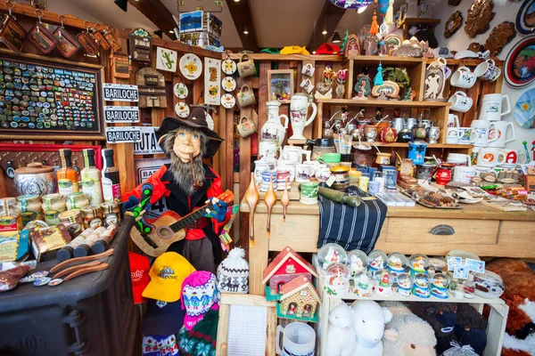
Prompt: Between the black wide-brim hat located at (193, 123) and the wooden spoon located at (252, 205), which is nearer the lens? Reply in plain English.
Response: Out of the wooden spoon located at (252, 205) and the black wide-brim hat located at (193, 123), closest to the camera is the wooden spoon.

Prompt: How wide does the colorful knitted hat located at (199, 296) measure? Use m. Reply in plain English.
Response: The span of the colorful knitted hat located at (199, 296) from edge to edge is 0.16 m.

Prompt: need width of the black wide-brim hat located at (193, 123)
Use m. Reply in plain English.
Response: The estimated width of the black wide-brim hat located at (193, 123) is 0.32 m.

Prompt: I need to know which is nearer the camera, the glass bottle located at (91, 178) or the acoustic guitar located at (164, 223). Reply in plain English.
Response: Comparing the glass bottle located at (91, 178) with the acoustic guitar located at (164, 223), the nearer to the camera is the glass bottle.

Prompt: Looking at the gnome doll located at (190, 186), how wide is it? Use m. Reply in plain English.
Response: Side to side, the width of the gnome doll located at (190, 186) is about 0.49 m.

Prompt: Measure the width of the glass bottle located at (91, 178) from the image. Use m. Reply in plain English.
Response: The span of the glass bottle located at (91, 178) from edge to edge is 0.07 m.

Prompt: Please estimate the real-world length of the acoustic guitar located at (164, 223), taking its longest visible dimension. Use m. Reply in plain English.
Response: At its longest, the acoustic guitar located at (164, 223) measures roughly 0.54 m.

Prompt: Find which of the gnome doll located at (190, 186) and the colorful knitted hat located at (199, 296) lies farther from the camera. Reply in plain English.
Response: Of the gnome doll located at (190, 186) and the colorful knitted hat located at (199, 296), the camera is farther from the gnome doll.

